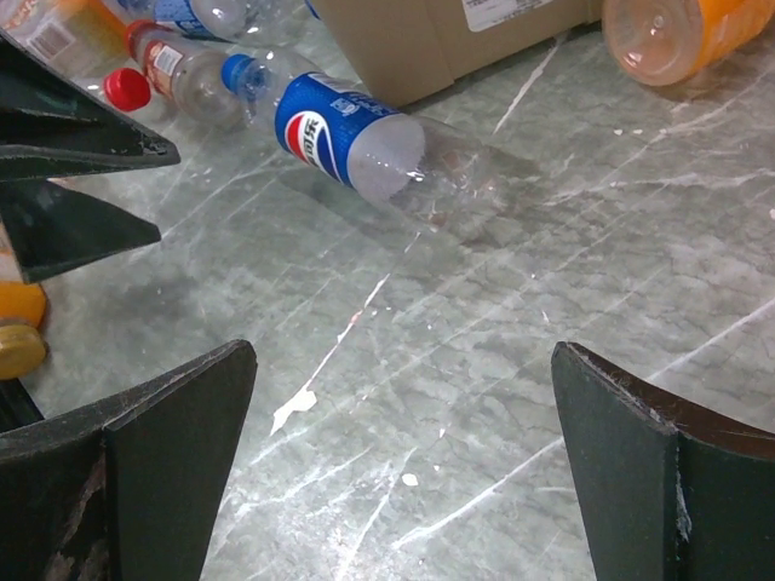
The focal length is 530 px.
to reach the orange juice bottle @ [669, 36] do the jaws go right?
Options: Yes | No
Yes
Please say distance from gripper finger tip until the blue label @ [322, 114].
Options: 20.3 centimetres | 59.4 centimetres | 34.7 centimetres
20.3 centimetres
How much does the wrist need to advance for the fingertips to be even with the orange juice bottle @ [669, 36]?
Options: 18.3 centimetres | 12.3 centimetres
18.3 centimetres
